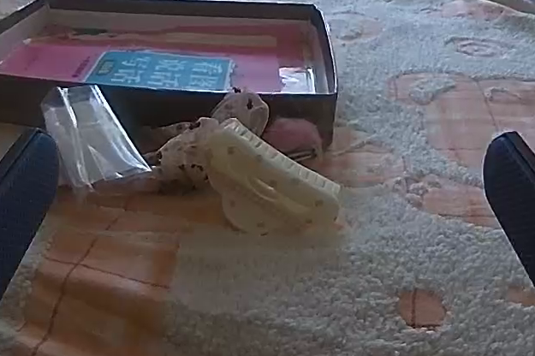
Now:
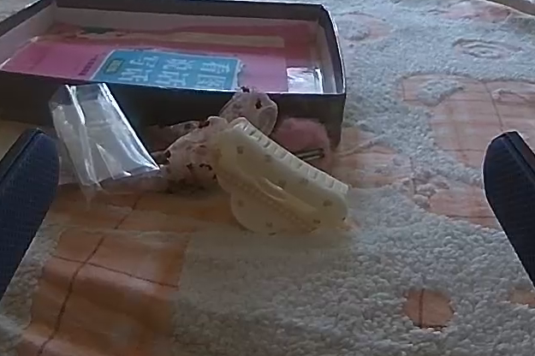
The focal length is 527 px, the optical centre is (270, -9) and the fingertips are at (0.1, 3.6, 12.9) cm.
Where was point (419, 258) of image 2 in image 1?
[411, 257]
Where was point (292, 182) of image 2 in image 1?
[284, 182]
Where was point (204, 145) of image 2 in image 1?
[195, 146]
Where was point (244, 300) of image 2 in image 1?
[236, 301]
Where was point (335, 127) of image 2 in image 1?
[327, 127]
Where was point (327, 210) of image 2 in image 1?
[319, 210]
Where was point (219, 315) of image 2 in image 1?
[211, 315]
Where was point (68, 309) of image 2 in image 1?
[60, 310]
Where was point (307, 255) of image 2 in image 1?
[299, 255]
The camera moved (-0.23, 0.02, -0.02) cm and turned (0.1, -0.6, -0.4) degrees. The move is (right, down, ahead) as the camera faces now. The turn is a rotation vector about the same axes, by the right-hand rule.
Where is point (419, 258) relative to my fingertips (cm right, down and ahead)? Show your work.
Same point in image 1: (411, 257)
Lens distortion: too large to triangulate
Depth ≈ 22.3 cm
Right of the camera ≈ 7.2 cm
Down from the camera ≈ 12.8 cm
From the fingertips = (right, down, depth) − fingertips = (7.2, 12.8, 22.3) − (0.1, 3.6, 12.9) = (7.1, 9.2, 9.4) cm
Between the fingers? no
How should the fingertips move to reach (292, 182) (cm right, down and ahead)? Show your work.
Same point in image 1: (284, 182)
Lens distortion: small
Corrected for the turn = (284, 182) rotated by (-0.1, 0.6, 0.4) degrees = (288, 183)
Shift in x = 288 − 292 = -4 px, too small to triangulate
Depth ≈ 24.6 cm
Right of the camera ≈ 1.1 cm
Down from the camera ≈ 9.3 cm
From the fingertips = (right, down, depth) − fingertips = (1.1, 9.3, 24.6) − (0.1, 3.6, 12.9) = (1.0, 5.7, 11.7) cm
Between the fingers? no
